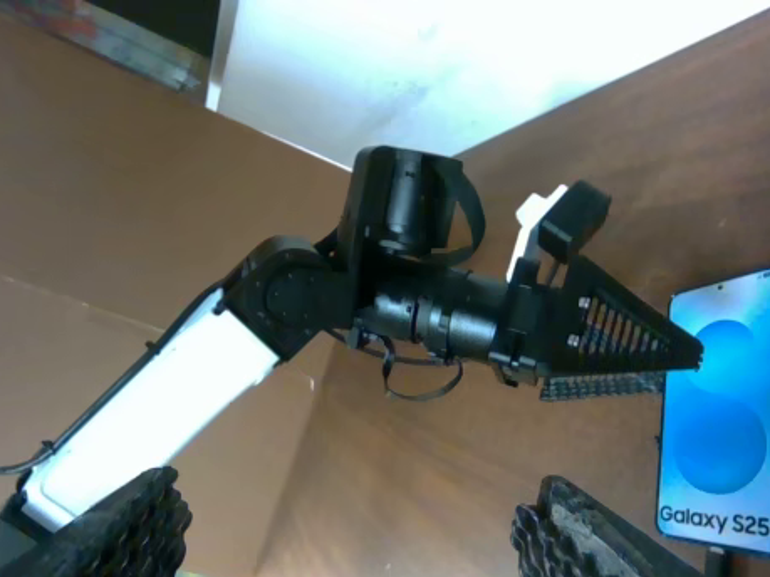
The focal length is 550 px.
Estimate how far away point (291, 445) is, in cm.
104.6
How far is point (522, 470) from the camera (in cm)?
45.8
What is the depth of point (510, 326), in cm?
30.7
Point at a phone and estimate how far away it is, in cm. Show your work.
Location: (727, 450)
Edges: (725, 280), (725, 547)
Size in the image = 547 − 280 = 267 px
Real size ≈ 15.5 cm
Distance from the camera = focal length × real size ÷ size in the image = 550 × 15.5 ÷ 267 = 31.9 cm
